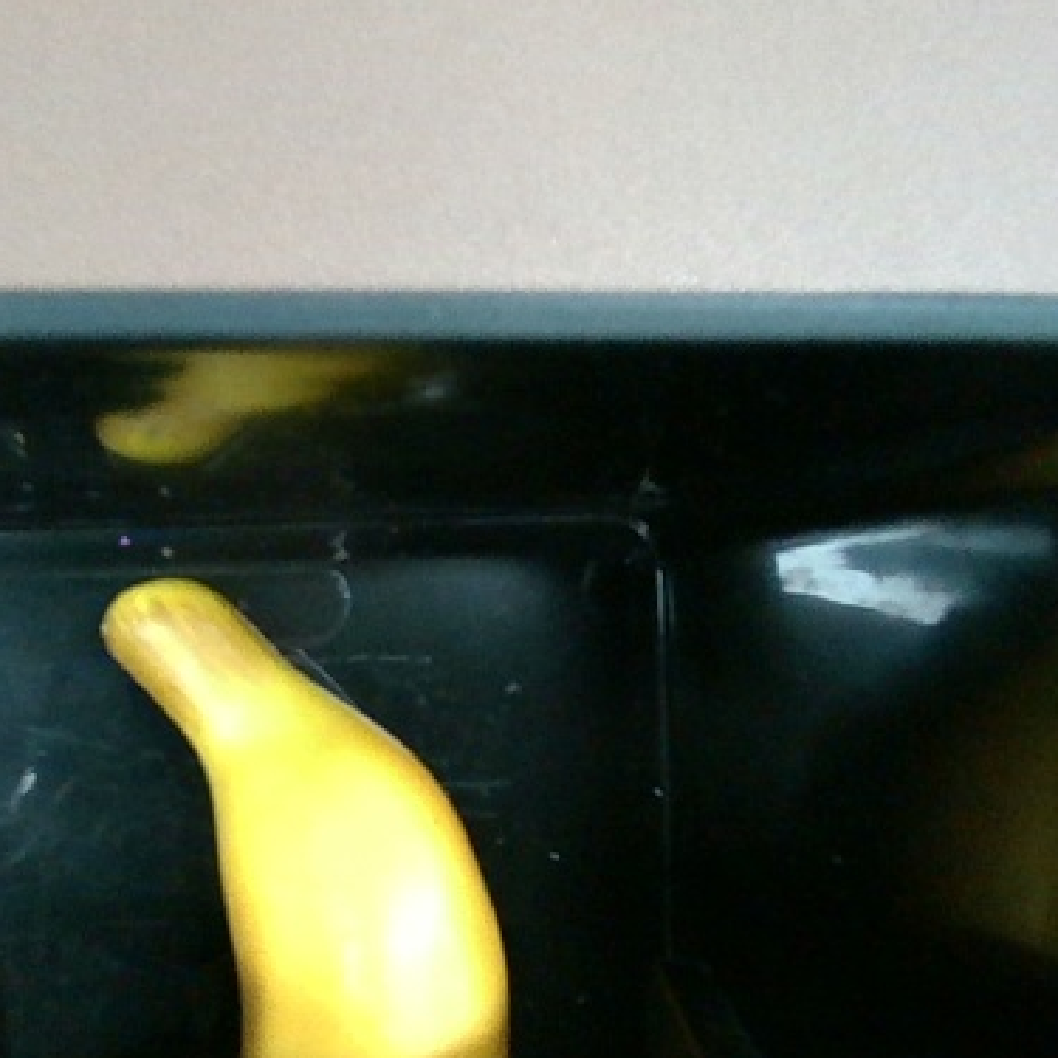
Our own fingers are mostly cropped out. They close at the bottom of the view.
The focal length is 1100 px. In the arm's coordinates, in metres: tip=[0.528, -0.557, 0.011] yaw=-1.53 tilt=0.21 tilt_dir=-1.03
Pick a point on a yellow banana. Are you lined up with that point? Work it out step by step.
Yellow banana: at (348, 918)
Where the gripper would land: (329, 1029)
Gap right in the image ≈ 0.000 m
Gap up in the image ≈ 0.023 m
Image right, in the arm's axes = (cos(yaw), sin(yaw)) = (cos(-1.53), sin(-1.53)) = (0.041, -0.999)
Image up, in the arm's axes = (-sin(yaw), cos(yaw)) = (0.999, 0.041)
Move = gap right · image right + gap up · image up = 0.000 · (0.041, -0.999) + 0.023 · (0.999, 0.041) = (0.023, 0.001) m
Goal = tip + move = (0.528, -0.557) + (0.023, 0.001) = (0.551, -0.556) m
Length of the move = √(0.023² + 0.001²) = 0.023 m
Lined up (within 0.02 m)? 0.023 ≥ 0.02, so no
